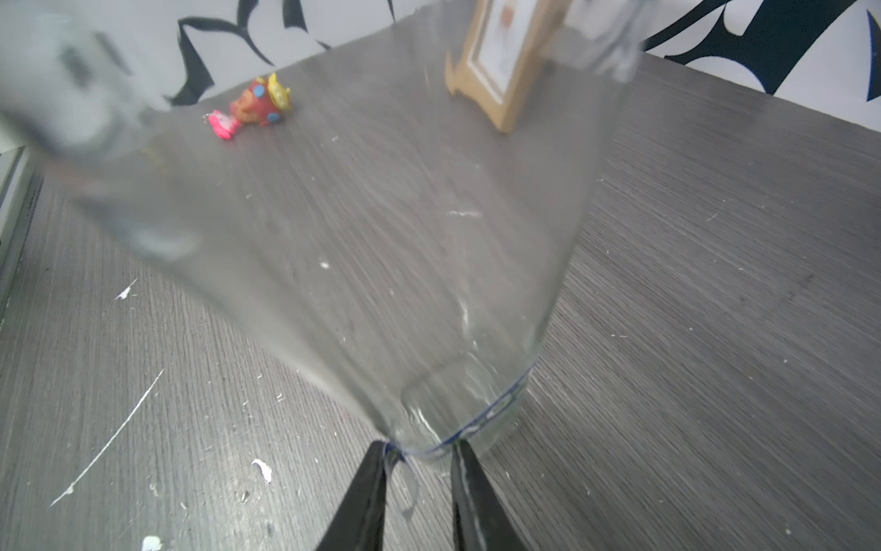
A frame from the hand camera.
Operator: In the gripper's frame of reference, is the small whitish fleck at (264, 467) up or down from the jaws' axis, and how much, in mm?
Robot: Down by 79 millimeters
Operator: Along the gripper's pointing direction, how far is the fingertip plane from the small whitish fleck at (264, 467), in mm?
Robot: 47 millimeters
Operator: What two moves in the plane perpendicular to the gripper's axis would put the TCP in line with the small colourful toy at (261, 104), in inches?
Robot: Left by 7.8 inches, then up by 3.7 inches
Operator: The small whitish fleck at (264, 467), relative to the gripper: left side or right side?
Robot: Left
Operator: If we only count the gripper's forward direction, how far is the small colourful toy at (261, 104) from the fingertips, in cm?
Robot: 34.3 centimeters
